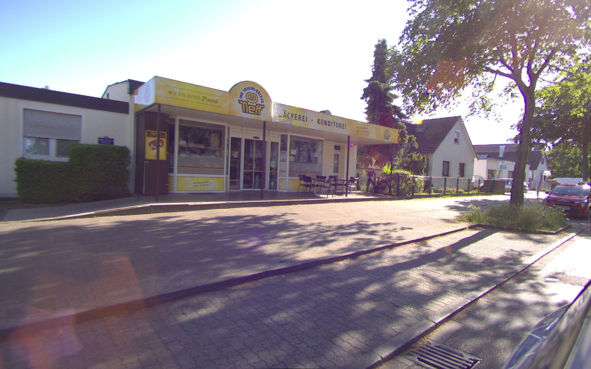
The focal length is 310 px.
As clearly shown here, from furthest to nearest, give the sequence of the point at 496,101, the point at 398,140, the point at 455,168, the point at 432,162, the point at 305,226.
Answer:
the point at 455,168 > the point at 432,162 > the point at 398,140 > the point at 496,101 > the point at 305,226

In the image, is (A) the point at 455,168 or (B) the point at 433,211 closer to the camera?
(B) the point at 433,211

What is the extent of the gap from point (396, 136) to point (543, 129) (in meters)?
15.2

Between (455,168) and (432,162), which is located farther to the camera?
(455,168)

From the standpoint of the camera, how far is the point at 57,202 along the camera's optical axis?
793 cm

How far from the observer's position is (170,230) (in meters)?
6.06

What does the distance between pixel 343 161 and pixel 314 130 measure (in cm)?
458

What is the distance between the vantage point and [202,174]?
36.3 feet

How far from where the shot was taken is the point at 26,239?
5.00 meters

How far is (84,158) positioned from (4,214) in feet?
7.00

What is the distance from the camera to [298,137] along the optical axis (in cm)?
1540

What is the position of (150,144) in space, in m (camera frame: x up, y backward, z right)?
(1.12, -9.69, -4.47)

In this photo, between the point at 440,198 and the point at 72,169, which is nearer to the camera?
the point at 72,169

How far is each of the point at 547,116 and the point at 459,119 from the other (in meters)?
5.93

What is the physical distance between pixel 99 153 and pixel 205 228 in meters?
4.38

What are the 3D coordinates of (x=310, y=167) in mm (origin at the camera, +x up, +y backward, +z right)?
(615, -14473, 886)

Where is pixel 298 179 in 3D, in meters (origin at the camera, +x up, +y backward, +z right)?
(0.07, -14.00, 0.30)

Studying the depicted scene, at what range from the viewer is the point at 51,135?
29.6ft

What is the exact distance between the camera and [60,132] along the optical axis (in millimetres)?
9142

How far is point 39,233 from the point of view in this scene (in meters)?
5.34

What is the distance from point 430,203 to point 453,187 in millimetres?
10774

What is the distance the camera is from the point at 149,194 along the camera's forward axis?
30.5 ft

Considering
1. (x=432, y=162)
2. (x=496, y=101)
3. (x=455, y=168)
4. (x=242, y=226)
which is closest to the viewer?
(x=242, y=226)
